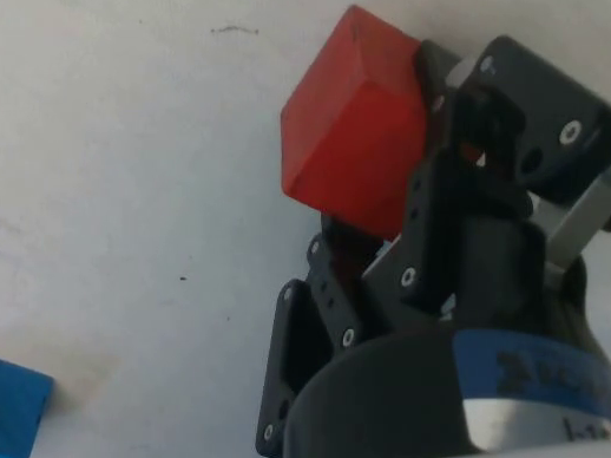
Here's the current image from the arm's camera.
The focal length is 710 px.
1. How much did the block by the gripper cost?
The photo doesn't show what the block cost, so I can't tell.
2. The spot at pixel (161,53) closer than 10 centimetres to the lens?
no
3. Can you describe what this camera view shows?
A dark robotic gripper reaches in from the lower right, with a red block at its fingers. A blue object is partly visible at the lower left edge. The surface beneath them is pale and has a few small dark marks.
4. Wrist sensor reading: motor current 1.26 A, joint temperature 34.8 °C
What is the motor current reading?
1.26 A
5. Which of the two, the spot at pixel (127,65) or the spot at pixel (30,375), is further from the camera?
spot at pixel (30,375)
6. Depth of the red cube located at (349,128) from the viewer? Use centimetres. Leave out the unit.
21.3
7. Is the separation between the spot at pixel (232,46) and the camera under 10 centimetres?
no
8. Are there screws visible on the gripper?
Yes, there are.
